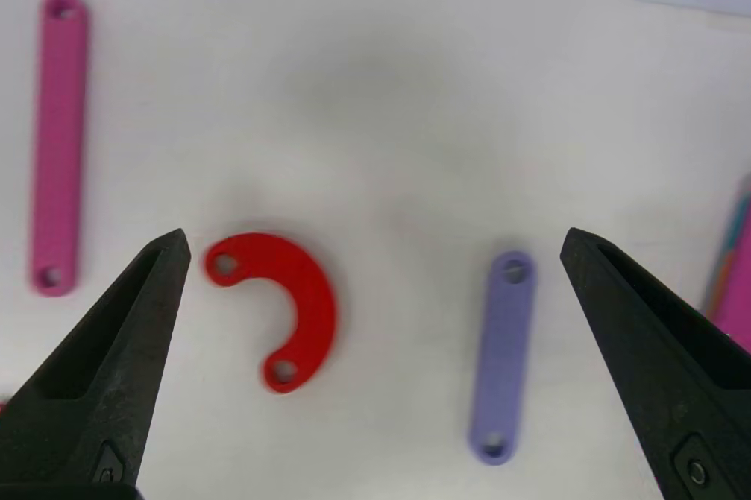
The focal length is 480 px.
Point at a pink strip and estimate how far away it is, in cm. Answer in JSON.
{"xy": [64, 39], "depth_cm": 20.4}
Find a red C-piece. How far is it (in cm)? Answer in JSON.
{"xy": [249, 255], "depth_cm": 20.0}
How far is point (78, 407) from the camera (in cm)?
7.2
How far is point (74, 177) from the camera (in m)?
0.205
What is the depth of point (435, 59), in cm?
21.2
